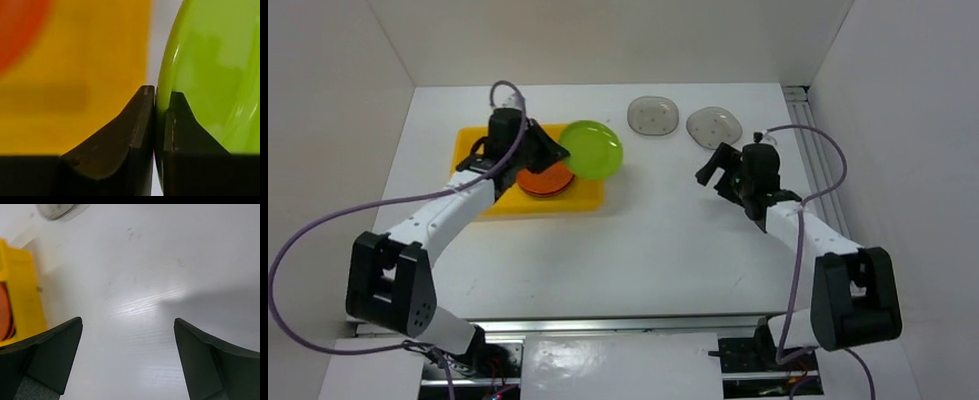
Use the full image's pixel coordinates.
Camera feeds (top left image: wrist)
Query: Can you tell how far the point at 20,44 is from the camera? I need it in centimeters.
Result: 23.6 cm
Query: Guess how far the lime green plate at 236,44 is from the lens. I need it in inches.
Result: 7.9 in
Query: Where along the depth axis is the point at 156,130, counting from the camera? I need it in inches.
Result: 4.9 in
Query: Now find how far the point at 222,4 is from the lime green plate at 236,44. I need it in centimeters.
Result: 3.4 cm
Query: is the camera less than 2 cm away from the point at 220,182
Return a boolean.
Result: false
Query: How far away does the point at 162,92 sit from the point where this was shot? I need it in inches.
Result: 4.9 in
